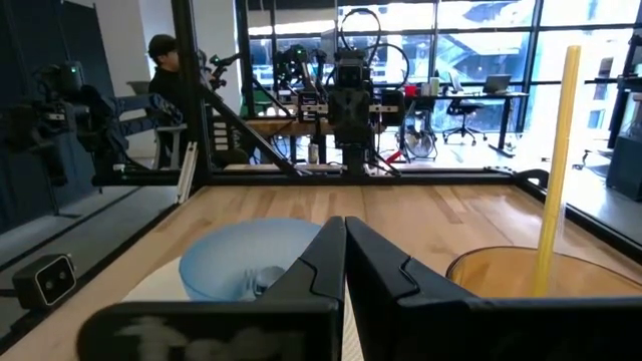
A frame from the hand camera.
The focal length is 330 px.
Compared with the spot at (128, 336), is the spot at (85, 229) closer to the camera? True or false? False.
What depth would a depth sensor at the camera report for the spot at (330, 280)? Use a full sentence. Seen from the camera, the spot at (330, 280) lies at a depth of 65 millimetres.
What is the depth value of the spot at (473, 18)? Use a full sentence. Measured from the camera, the spot at (473, 18) is 3979 millimetres away.
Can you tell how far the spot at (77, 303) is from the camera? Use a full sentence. The scene depth at the spot at (77, 303) is 373 millimetres.
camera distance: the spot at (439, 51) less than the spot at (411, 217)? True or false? False.
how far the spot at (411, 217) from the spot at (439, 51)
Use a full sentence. The actual distance between the spot at (411, 217) and the spot at (439, 51) is close to 4141 millimetres.
